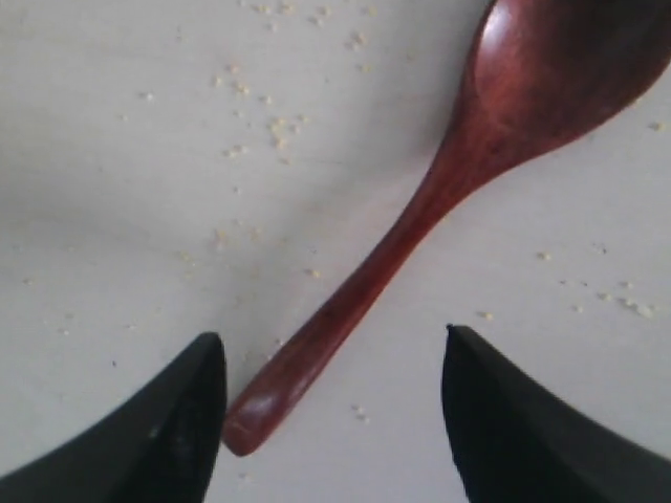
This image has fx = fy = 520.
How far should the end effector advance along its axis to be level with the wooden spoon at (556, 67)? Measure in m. Estimated 0.033m.
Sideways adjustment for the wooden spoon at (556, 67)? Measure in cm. Just about 5.6cm to the right.
